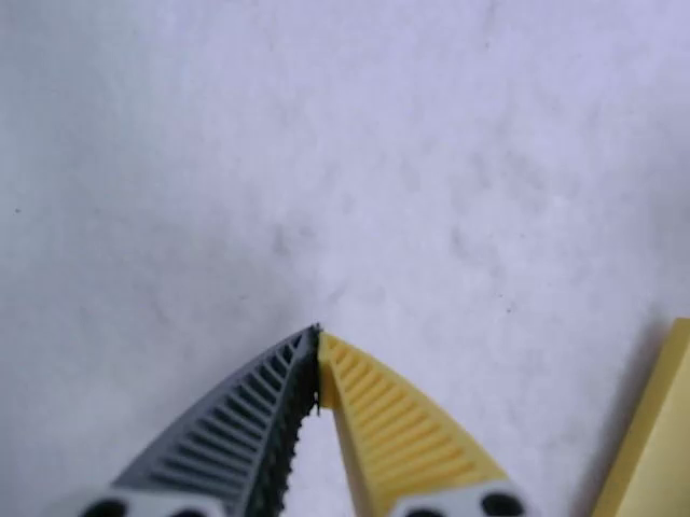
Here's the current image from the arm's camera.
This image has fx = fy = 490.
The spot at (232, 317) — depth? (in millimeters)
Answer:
142 mm
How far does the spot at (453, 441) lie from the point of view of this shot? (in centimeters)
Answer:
9.1 cm
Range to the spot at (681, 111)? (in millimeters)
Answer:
137 mm
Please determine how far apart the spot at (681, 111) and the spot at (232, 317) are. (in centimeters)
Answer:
14.1 cm
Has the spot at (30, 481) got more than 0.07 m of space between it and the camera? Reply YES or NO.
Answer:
YES
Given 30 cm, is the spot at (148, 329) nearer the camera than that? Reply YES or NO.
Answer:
YES
